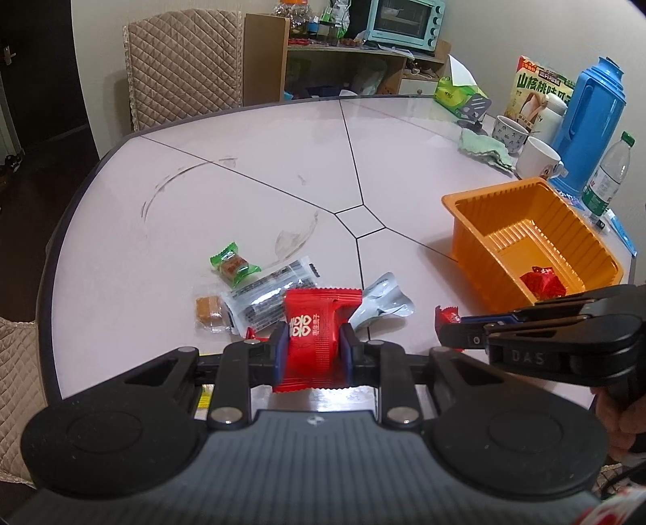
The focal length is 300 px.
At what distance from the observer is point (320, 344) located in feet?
0.469

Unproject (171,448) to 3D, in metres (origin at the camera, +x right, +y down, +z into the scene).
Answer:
(-0.028, 0.038, 0.045)

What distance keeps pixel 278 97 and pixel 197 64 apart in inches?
13.28

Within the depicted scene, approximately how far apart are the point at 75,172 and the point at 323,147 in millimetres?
2035

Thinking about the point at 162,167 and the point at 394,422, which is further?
the point at 162,167

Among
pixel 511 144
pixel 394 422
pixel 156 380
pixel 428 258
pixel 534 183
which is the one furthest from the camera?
pixel 511 144

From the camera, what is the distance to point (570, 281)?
32.7 cm

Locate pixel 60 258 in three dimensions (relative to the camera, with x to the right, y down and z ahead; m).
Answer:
(-0.303, 0.004, 0.263)

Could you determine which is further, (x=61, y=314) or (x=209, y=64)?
(x=209, y=64)

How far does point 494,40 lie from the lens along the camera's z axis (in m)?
0.908

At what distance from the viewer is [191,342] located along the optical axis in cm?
23.1

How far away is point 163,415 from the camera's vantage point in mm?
55

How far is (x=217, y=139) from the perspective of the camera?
453 millimetres

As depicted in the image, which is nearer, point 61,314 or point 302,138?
point 61,314

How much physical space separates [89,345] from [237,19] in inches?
43.93

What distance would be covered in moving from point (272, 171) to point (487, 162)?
43.6cm

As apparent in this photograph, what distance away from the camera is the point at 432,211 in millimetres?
385

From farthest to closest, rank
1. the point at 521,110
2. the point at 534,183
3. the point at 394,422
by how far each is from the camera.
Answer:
the point at 521,110 > the point at 534,183 > the point at 394,422

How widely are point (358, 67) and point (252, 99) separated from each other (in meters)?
0.571

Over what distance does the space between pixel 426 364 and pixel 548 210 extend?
455mm

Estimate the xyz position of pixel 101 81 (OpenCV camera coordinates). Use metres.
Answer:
(-0.891, -0.724, 0.854)

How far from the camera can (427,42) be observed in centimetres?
114.5

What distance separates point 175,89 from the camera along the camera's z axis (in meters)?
0.890
